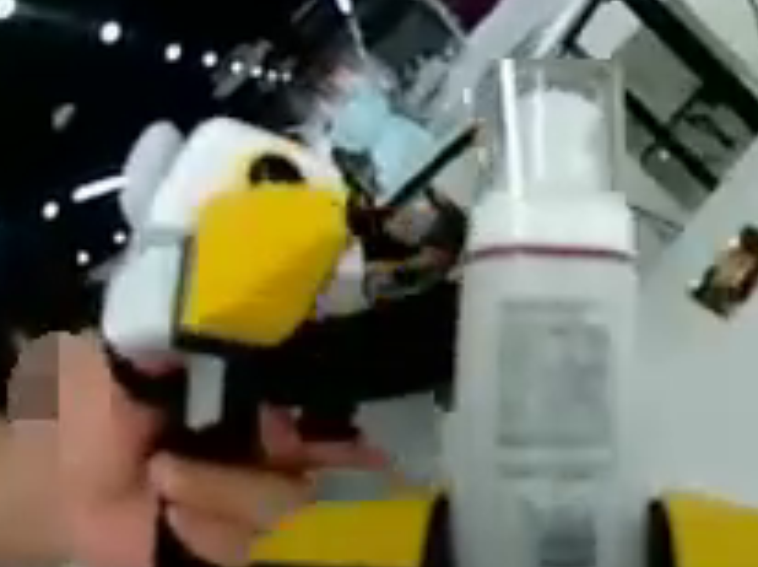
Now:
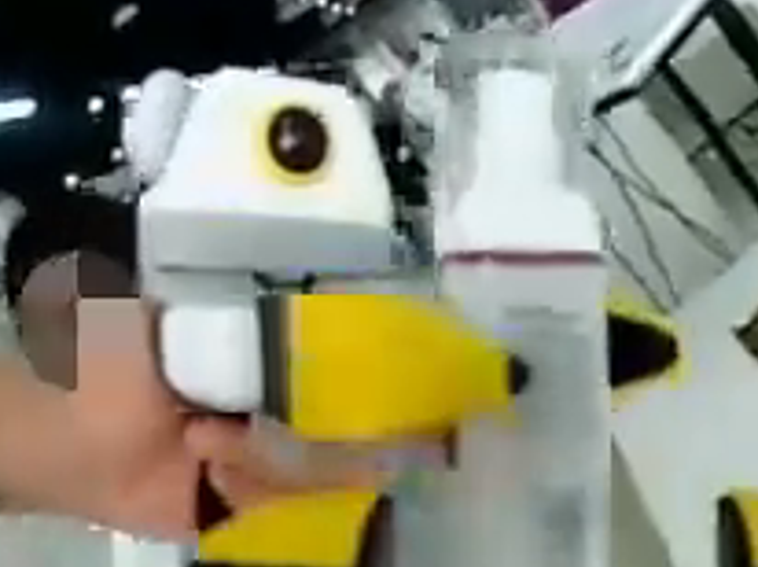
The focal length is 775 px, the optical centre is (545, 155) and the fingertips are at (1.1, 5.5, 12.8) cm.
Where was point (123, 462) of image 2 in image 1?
[93, 513]
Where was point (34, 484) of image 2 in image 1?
[3, 542]
